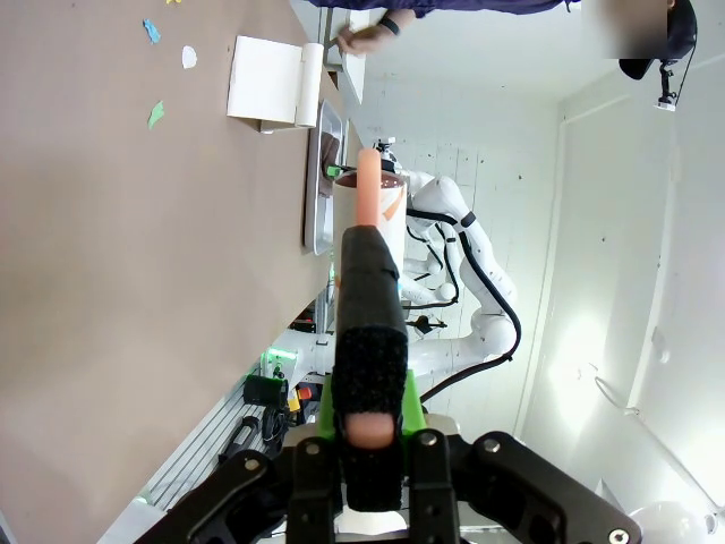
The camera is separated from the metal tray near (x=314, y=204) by 0.881 m.
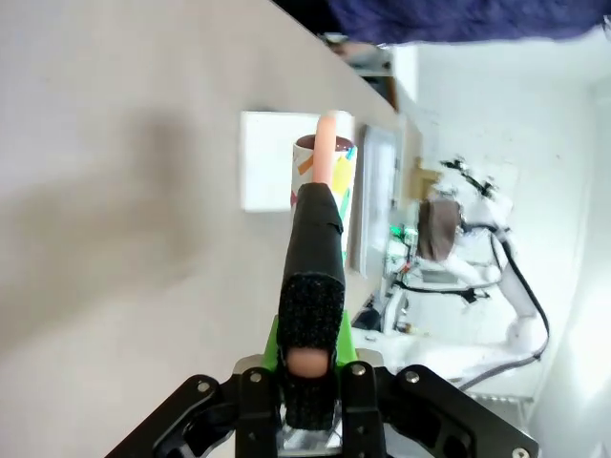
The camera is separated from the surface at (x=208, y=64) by 0.266 m.
